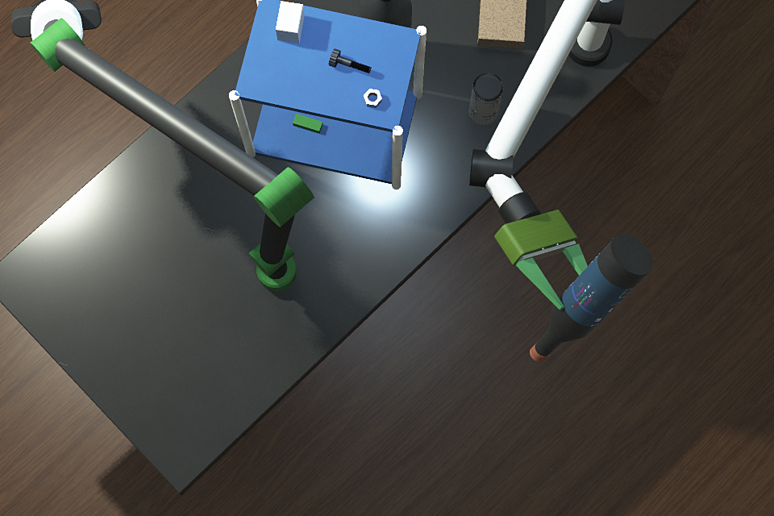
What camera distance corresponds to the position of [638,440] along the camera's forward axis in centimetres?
314.6

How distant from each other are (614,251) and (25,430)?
1.506 meters

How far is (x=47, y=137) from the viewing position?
330.9 centimetres

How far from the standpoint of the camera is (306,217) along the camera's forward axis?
2.603 m

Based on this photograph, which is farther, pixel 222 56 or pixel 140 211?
pixel 222 56

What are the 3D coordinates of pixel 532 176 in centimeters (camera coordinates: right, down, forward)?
(32.9, -18.3, 328.7)

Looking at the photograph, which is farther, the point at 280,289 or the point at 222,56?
the point at 222,56

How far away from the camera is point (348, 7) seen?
2.699m

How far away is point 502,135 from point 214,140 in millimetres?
667

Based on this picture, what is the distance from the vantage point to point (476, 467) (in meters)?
3.132

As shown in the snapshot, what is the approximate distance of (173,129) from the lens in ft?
6.367

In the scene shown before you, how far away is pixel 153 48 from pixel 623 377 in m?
1.306

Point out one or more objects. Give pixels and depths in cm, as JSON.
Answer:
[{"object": "bottle", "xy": [595, 293], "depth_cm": 227.8}, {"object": "can", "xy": [485, 98], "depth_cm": 251.5}]

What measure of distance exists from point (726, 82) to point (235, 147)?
1.757 metres

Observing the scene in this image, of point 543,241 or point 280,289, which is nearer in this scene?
point 543,241

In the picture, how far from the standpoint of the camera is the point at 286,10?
2.320 metres

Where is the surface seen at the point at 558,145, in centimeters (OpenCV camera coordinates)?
(38.9, -25.6, 330.5)

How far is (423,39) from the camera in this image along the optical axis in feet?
7.815
